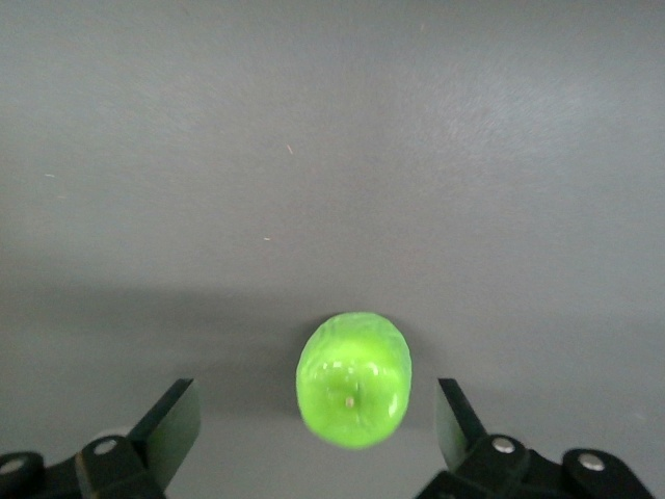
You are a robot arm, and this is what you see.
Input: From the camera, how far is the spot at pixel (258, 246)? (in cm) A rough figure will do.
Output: about 28 centimeters
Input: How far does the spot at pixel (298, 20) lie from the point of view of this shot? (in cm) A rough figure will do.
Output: about 27 centimeters
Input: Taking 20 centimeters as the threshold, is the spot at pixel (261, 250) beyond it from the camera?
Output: yes
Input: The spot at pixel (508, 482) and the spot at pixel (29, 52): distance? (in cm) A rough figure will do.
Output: about 37 centimeters
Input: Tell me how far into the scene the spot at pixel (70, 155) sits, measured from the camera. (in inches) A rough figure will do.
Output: about 11 inches
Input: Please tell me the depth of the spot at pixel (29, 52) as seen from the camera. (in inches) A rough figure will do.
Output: about 11 inches
